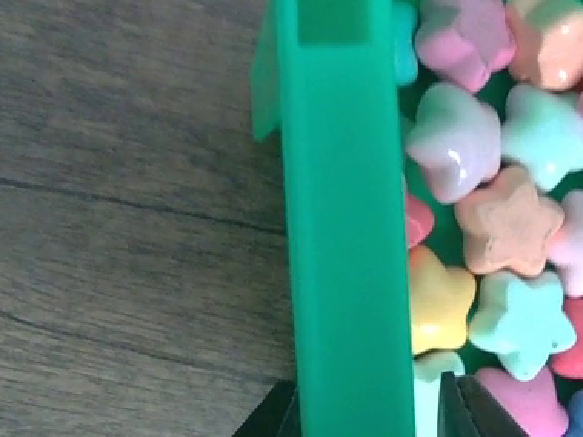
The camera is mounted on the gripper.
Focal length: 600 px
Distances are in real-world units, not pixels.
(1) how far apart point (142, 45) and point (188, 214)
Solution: about 4 cm
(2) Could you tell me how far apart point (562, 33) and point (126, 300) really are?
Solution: about 10 cm
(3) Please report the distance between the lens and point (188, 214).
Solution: about 13 cm
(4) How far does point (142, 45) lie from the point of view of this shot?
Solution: about 13 cm
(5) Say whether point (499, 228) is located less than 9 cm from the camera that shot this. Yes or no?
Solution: no
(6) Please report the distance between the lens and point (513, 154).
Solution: about 12 cm
